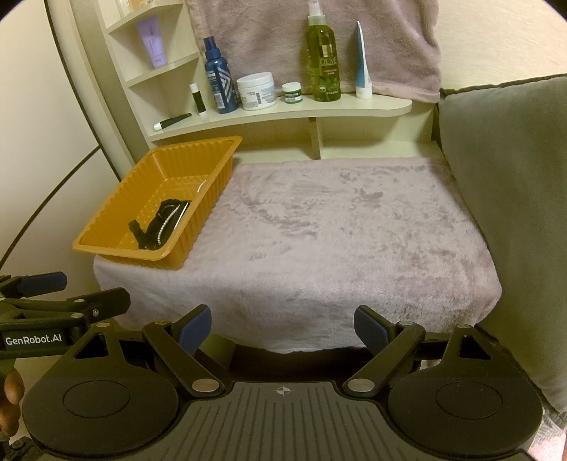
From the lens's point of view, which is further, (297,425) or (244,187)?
(244,187)

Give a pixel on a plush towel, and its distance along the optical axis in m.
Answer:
(347, 227), 0.333 m

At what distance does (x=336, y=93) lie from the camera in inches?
15.12

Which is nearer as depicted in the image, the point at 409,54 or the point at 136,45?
the point at 409,54

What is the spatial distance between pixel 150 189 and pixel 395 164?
45.4 cm

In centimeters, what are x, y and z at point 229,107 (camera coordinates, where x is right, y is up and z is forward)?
(-9.5, 24.7, 43.5)

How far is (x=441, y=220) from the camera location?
1.017ft

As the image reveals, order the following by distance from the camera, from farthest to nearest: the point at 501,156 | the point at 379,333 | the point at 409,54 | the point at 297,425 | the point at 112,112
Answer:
the point at 112,112
the point at 409,54
the point at 501,156
the point at 379,333
the point at 297,425

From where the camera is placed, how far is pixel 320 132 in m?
0.455

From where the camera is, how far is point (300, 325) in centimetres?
31.7

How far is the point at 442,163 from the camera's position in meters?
0.387

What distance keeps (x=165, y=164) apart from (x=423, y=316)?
51.1 centimetres

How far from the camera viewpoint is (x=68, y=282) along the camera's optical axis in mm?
480

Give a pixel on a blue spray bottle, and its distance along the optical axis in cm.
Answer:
(219,85), 40.0 cm

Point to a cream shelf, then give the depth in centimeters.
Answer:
[284,114], 39.7 centimeters

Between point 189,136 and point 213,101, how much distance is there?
3.59 inches

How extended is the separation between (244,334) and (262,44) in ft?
1.577

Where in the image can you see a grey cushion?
(510, 199)

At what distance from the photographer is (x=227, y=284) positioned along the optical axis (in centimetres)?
31.3

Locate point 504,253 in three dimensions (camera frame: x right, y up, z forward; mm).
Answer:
(263, -12, 231)

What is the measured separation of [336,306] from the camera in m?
0.285
